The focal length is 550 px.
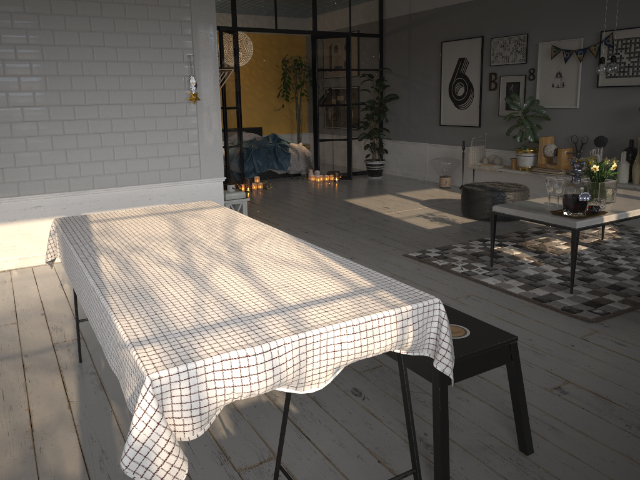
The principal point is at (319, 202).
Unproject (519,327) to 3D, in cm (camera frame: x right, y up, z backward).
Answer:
(116, -73, -324)

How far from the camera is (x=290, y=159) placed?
9.30 meters

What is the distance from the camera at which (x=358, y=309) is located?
1475 mm

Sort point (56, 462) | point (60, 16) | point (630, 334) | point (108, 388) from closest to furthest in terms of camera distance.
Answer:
point (56, 462) < point (108, 388) < point (630, 334) < point (60, 16)

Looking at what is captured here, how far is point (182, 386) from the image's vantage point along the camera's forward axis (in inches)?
46.3

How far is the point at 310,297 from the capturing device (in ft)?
5.17

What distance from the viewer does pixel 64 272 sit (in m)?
4.43

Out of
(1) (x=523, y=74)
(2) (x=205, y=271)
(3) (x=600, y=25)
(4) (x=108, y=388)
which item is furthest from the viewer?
(1) (x=523, y=74)

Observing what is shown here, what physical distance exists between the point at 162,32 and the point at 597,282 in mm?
4064

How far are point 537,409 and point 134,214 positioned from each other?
2.08 m

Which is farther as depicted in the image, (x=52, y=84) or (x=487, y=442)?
(x=52, y=84)

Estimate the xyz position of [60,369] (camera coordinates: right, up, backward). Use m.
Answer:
(-1.33, -0.86, -2.84)

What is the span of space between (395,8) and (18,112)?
6408mm

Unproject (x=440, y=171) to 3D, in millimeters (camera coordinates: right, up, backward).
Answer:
(1755, 445, -8025)

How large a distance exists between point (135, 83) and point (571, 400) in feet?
13.4

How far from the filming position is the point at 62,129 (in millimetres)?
4590

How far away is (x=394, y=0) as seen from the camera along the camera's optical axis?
29.8ft

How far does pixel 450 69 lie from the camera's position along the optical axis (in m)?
8.12

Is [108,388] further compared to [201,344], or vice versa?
[108,388]

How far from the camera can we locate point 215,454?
213 centimetres

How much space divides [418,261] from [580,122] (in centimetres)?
326

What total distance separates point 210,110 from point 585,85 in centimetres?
427

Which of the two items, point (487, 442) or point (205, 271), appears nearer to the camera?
point (205, 271)
